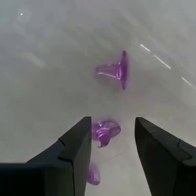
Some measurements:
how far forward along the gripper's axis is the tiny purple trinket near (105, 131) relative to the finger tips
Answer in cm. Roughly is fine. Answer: 2 cm
